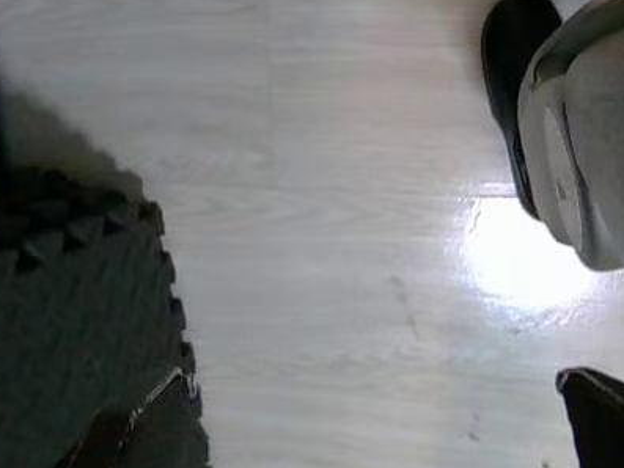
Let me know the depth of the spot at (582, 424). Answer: 4.2 inches.
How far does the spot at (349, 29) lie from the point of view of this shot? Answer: 21.8 inches.
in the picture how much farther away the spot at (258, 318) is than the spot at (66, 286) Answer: 5.1 inches.
